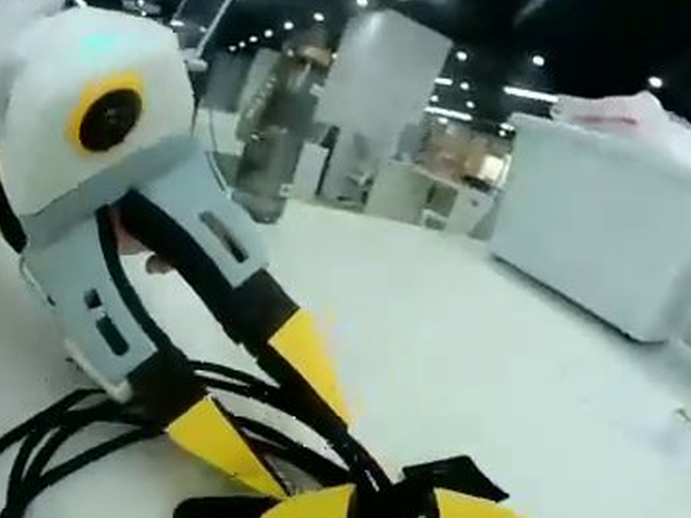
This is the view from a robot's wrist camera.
How far apart are point [640, 446] and point [85, 306] in real space, point to point? Measure in centimetres. A rough figure will do. about 35 centimeters
Need the closer of point [640, 432] and point [204, 507] to the camera. point [204, 507]
Point [281, 219] and point [626, 41]: how much farther off is the second one? Measure in centimetres. A rough figure will do. about 230 centimeters
